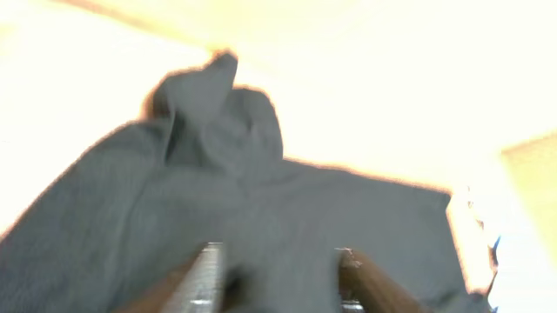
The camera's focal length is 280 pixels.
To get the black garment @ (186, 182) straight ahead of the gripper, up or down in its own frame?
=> down
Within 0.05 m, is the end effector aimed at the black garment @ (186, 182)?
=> nope
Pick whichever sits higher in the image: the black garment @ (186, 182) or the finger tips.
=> the black garment @ (186, 182)
